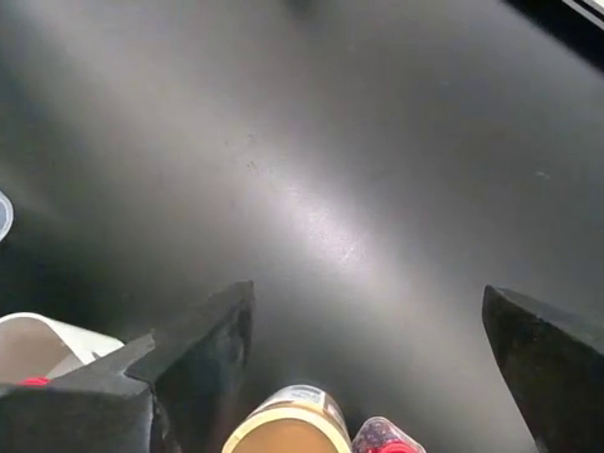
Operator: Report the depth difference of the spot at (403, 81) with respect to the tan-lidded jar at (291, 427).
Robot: Depth difference is 17.1 centimetres.
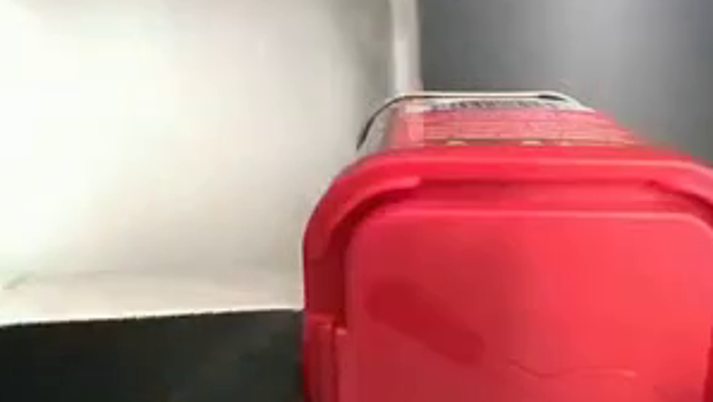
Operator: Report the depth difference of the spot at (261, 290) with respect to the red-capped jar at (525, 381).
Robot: Depth difference is 26.4 centimetres.
